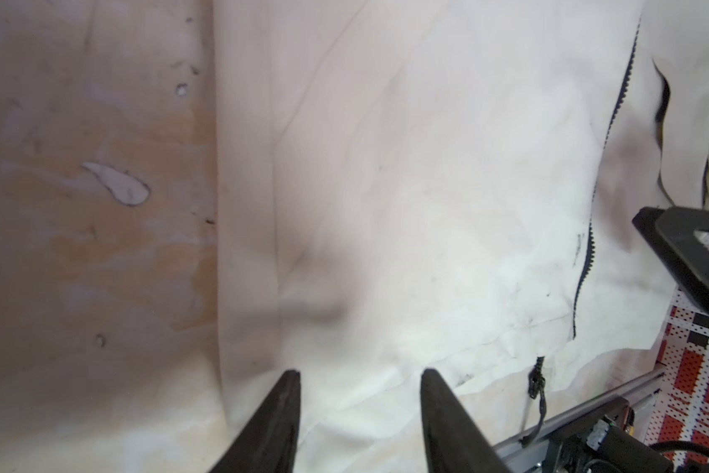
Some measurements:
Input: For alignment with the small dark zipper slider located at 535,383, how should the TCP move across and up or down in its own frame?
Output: It's 14.5 cm right and 12.5 cm down in the gripper's frame.
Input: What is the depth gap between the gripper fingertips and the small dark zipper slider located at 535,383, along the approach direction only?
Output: Roughly 8.9 cm.
